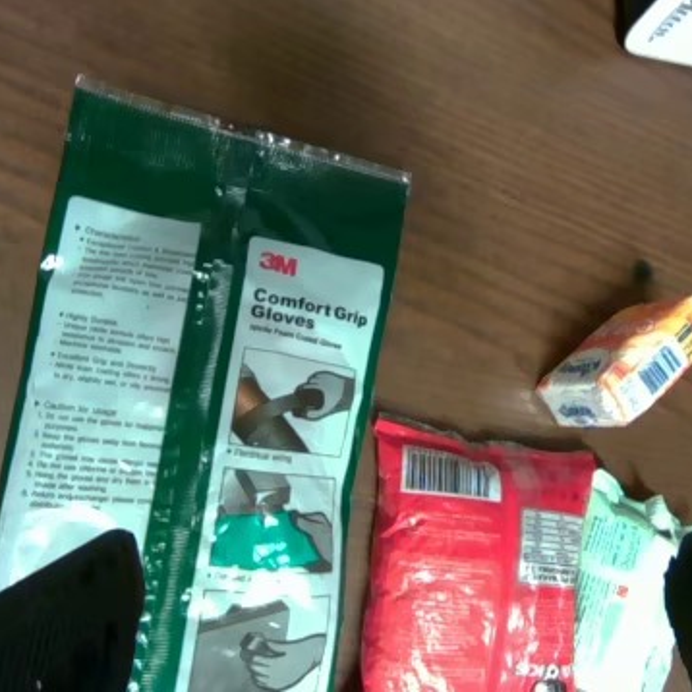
1. left or right of the gripper, the red stick packet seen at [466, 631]? Tell me briefly.
Right, no doubt.
2. left/right distance from the fingertips to the green glove pack seen at [217, 259]
Use centimetres. Tell me briefly.
Estimate: 7.4 cm left.
3. how far ahead along the gripper direction is the small orange box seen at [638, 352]
Use centimetres. Tell me briefly.
18.0 cm along the approach axis.
